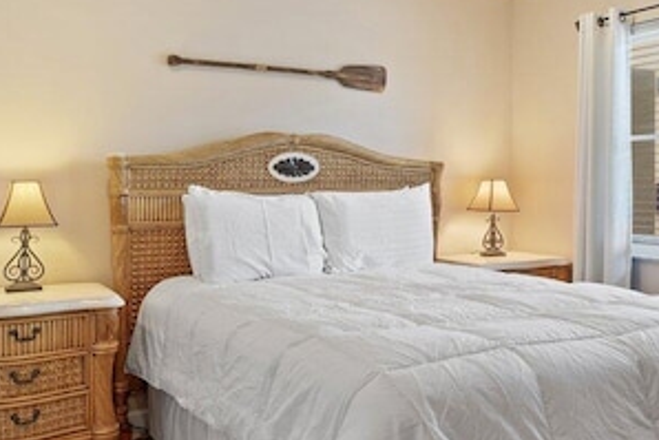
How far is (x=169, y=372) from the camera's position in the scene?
110 inches

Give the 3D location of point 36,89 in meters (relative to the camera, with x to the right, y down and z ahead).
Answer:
(-1.36, -0.61, 3.31)

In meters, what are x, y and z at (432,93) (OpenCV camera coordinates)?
(0.67, -0.81, 4.45)

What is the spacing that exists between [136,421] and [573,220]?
270cm

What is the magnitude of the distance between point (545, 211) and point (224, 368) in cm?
286

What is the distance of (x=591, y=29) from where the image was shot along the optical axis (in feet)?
12.9

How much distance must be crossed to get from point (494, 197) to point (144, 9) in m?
2.30

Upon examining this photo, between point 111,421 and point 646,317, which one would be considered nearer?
point 646,317

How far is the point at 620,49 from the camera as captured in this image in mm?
3853

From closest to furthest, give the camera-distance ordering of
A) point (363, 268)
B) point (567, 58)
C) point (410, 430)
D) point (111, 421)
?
point (410, 430)
point (111, 421)
point (363, 268)
point (567, 58)

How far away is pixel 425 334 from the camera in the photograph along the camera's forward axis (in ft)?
6.34

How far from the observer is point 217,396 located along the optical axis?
2.27 m

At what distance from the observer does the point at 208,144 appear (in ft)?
12.1

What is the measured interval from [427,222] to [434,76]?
109cm

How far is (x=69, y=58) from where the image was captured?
3.38 meters

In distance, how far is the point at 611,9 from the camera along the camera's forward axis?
3.93 metres

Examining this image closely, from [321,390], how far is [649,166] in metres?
2.92

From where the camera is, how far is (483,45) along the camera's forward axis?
463cm

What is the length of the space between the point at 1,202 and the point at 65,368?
0.88 m

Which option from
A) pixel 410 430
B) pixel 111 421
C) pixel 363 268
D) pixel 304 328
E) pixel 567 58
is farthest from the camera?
pixel 567 58

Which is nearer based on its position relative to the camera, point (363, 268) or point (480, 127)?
point (363, 268)

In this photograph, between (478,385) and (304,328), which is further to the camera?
(304,328)

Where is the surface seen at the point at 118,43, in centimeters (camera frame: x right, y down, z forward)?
(-104, -88, 349)
